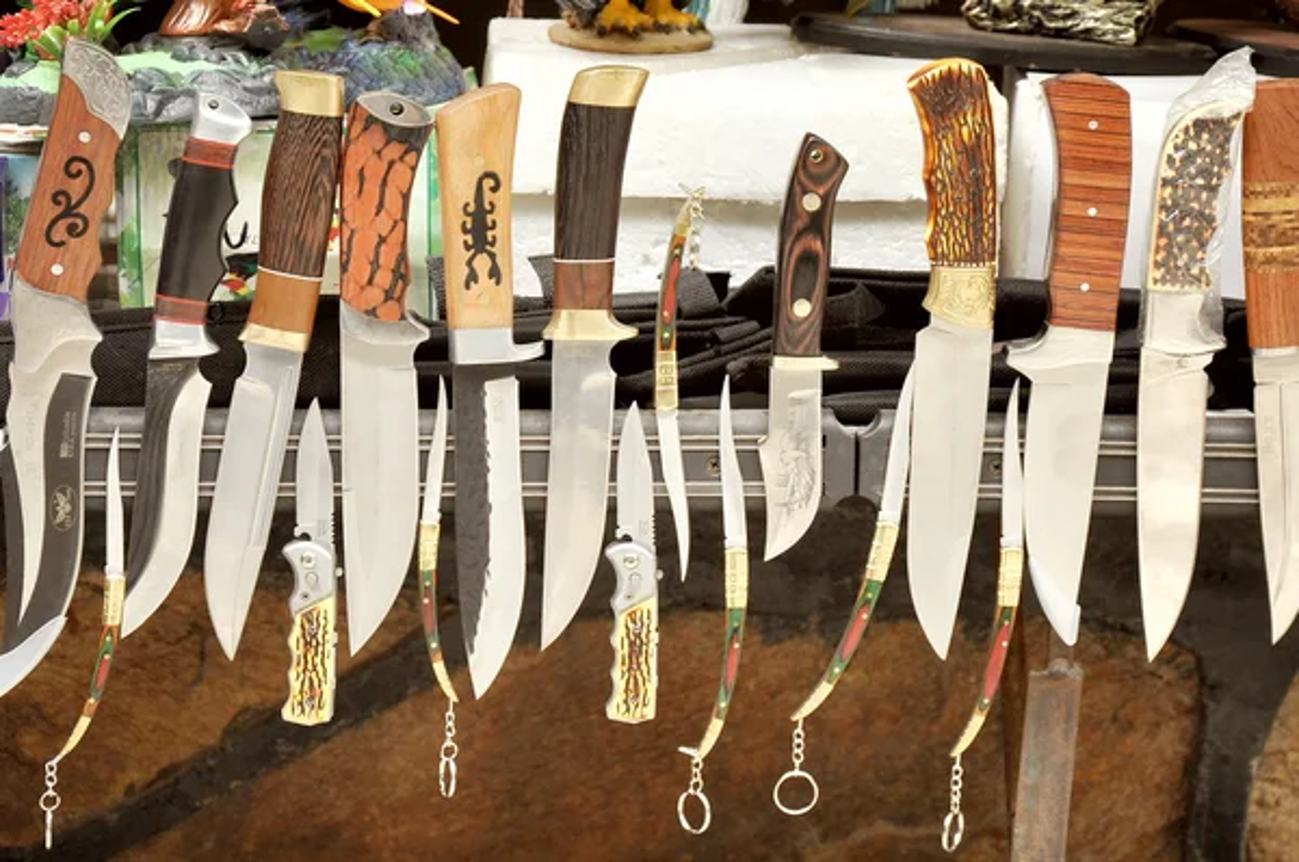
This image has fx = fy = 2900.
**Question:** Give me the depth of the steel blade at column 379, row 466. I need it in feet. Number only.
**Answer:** 4.5

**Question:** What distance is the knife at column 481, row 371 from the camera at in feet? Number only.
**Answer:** 4.5

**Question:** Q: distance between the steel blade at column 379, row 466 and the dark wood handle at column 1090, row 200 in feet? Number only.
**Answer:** 1.2

